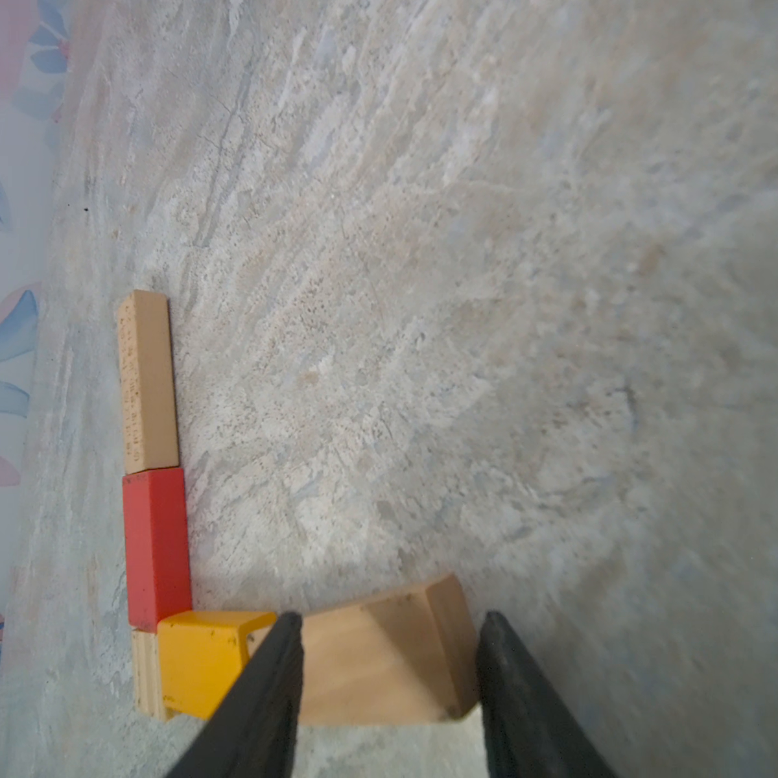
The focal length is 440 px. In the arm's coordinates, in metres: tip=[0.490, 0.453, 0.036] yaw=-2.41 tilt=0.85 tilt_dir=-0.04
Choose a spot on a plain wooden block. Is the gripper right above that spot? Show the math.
Plain wooden block: at (378, 666)
Spot straight below the gripper: (400, 635)
Offset right in the picture ~ -0.006 m
Offset up in the picture ~ -0.008 m
Picture right, in the arm's axes = (cos(yaw), sin(yaw)) = (cos(-2.41), sin(-2.41)) = (-0.744, -0.668)
Picture up, in the arm's axes = (-sin(yaw), cos(yaw)) = (0.668, -0.744)
Move = offset right * picture right + offset up * picture up = -0.006 * (-0.744, -0.668) + (-0.008) * (0.668, -0.744) = (-0.001, 0.010) m
Goal = tip + move = (0.490, 0.453) + (-0.001, 0.010) = (0.489, 0.463) m
Distance to move = sqrt((-0.001)**2 + 0.010**2) = 0.010 m
Lined up (within 0.02 m)? 0.010 < 0.02, so yes
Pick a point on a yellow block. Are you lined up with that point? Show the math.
Yellow block: at (200, 662)
Spot straight below the gripper: (400, 635)
Offset right in the picture ~ -0.087 m
Offset up in the picture ~ -0.032 m
Picture right, in the arm's axes = (cos(yaw), sin(yaw)) = (cos(-2.41), sin(-2.41)) = (-0.744, -0.668)
Picture up, in the arm's axes = (-sin(yaw), cos(yaw)) = (0.668, -0.744)
Move = offset right * picture right + offset up * picture up = -0.087 * (-0.744, -0.668) + (-0.032) * (0.668, -0.744) = (0.043, 0.082) m
Goal = tip + move = (0.490, 0.453) + (0.043, 0.082) = (0.533, 0.535) m
Distance to move = sqrt(0.043**2 + 0.082**2) = 0.093 m
Lined up (within 0.02 m)? 0.093 >= 0.02, so no
